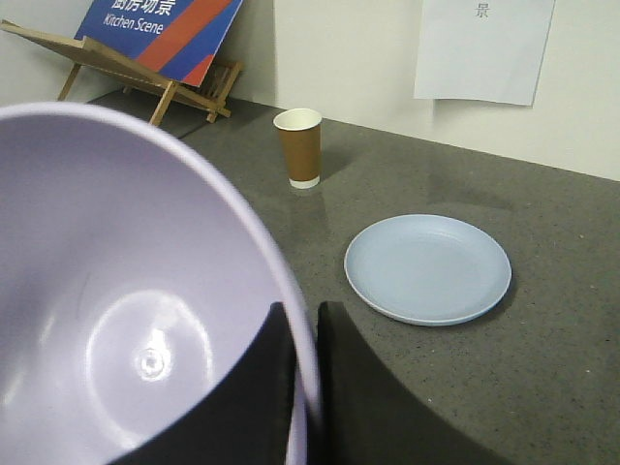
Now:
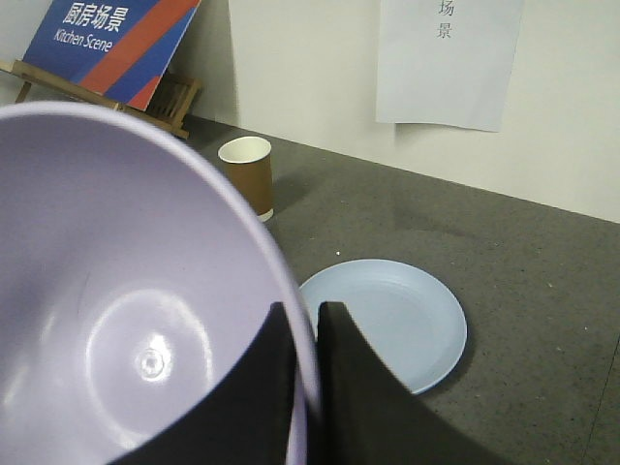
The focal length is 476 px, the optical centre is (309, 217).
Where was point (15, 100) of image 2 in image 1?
[64, 82]
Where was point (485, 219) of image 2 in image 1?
[518, 183]
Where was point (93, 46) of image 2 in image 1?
[144, 28]
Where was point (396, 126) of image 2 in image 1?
[435, 102]
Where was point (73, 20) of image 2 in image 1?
[122, 6]
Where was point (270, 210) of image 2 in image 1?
[317, 177]
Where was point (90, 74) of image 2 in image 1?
[143, 55]
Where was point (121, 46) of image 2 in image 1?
[173, 28]
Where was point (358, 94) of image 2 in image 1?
[397, 72]
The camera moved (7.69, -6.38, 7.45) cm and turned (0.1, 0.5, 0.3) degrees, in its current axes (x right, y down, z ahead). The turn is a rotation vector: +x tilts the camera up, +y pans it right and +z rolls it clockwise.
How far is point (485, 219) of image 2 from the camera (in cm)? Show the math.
In image 1: (518, 183)
Lens distortion: small
With the camera's turn undone = (518, 183) rotated by (-0.1, -0.5, -0.3) degrees = (513, 183)
Shift in y = 183 - 219 = -36 px
Pixels from centre = 183 - 217 = -34 px
Depth = (focal length * move down - pixels from centre * move ahead) / shift = (476 * (-6.38) - (-34) * 7.45) / (-36) = (-3036.88 - (-253.3)) / (-36) = -2783.58 / (-36) = 77.3 cm
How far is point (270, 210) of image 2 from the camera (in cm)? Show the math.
In image 1: (317, 177)
Lens distortion: small
With the camera's turn undone = (317, 177) rotated by (-0.1, -0.5, -0.3) degrees = (313, 178)
Shift in x = 313 - 270 = 43 px
Pixels from centre = 313 - 309 = 4 px
Depth = (focal length * move right - pixels from centre * move ahead) / shift = (476 * 7.69 - 4 * 7.45) / 43 = (3660.44 - 29.8) / 43 = 3630.64 / 43 = 84.4 cm
